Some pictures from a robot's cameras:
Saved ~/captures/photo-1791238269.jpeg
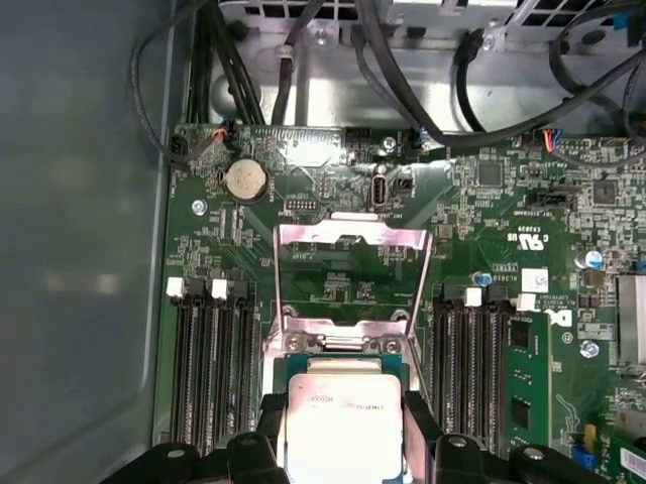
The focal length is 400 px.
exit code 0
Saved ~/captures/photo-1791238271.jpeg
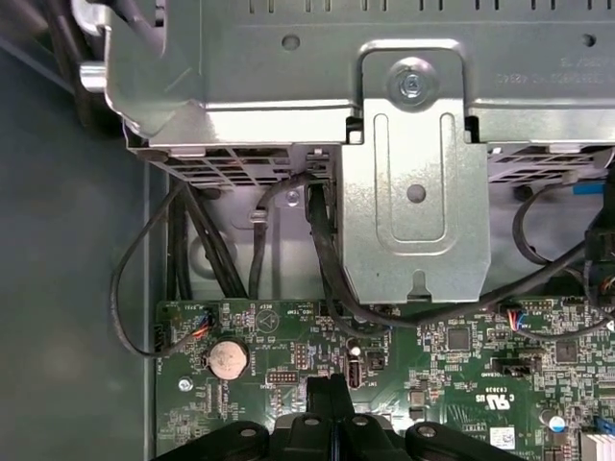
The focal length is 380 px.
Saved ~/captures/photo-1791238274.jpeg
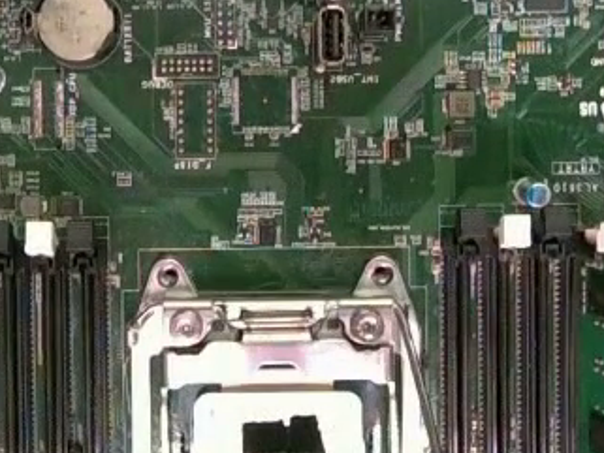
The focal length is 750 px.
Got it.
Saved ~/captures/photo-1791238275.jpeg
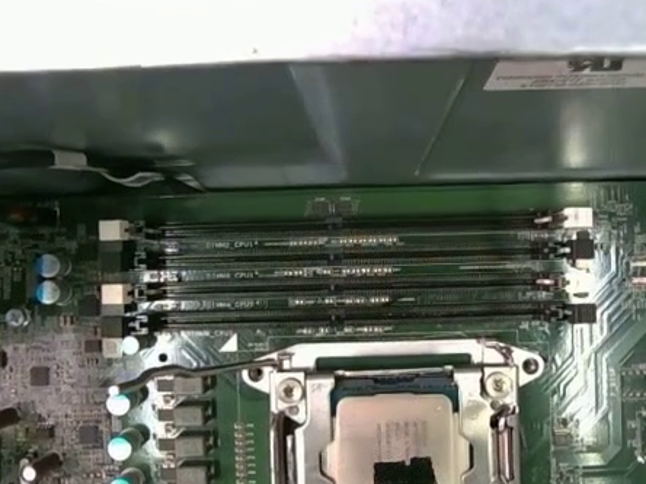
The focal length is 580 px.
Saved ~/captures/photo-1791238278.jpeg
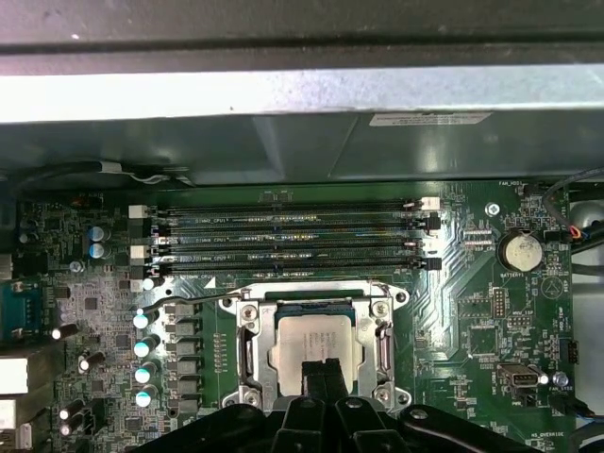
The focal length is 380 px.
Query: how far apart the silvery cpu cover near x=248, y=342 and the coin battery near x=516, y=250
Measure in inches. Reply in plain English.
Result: About 6.0 in, straight-line.
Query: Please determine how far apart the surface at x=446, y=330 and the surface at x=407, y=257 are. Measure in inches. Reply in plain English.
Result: The distance is about 1.8 in.
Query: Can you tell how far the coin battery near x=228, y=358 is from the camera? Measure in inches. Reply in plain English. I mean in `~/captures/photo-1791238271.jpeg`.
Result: 7.8 in.
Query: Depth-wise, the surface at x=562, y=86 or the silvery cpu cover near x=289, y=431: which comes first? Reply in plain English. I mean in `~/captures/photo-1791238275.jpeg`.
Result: Should be the surface at x=562, y=86.
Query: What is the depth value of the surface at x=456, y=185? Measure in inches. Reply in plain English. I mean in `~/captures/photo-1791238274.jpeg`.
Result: It's 7.9 in away.
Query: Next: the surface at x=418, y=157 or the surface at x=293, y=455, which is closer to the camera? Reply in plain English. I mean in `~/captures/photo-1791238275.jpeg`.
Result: It's the surface at x=418, y=157.
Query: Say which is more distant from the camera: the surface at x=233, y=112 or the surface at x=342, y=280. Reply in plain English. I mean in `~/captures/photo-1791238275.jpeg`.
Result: The surface at x=342, y=280, by depth.
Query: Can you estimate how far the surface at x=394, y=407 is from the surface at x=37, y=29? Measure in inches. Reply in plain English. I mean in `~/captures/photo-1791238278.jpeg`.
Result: Around 8.3 in.
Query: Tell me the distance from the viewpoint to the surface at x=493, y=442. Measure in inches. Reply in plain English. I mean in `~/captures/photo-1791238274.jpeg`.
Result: Maybe 8.1 in.
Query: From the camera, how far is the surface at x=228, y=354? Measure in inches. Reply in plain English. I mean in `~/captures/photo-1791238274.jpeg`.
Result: Depth: 7.6 in.
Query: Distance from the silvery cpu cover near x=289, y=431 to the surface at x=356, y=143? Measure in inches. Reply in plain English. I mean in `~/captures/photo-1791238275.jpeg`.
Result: Looks like 4.2 in.
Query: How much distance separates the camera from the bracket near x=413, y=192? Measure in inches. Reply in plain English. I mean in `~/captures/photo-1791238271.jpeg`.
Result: Approximately 4.9 in.
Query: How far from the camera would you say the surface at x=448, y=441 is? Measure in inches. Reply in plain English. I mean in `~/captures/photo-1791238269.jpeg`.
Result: Depth: 4.2 in.
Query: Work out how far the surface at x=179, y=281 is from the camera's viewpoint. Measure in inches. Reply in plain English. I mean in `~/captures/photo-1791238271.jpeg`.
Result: Roughly 8.6 in from the viewpoint.
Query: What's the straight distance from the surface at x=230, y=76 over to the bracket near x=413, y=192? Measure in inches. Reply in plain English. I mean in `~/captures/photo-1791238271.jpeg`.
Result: They're about 2.8 in apart.
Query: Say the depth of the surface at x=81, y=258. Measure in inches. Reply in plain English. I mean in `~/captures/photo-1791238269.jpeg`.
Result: Roughly 5.4 in from the viewpoint.
